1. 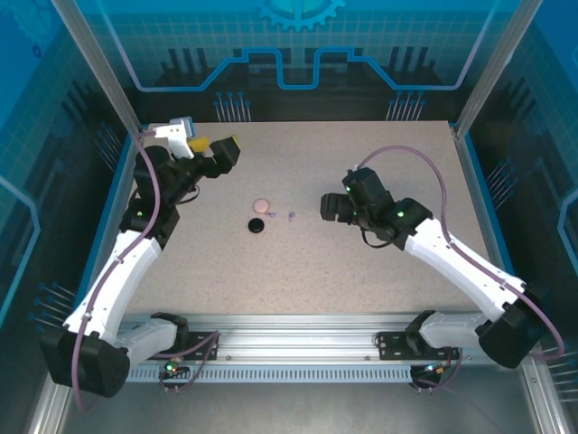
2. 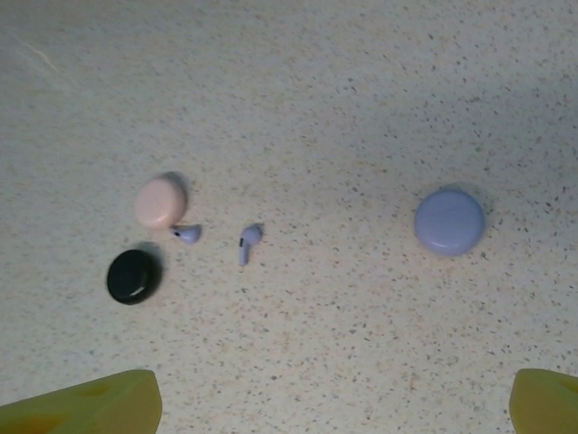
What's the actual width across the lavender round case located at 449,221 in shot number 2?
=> Around 1.9 in
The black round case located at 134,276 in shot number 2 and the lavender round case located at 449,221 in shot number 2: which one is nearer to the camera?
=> The lavender round case
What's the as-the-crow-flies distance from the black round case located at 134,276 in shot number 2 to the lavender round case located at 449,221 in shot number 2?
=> Around 10.3 in
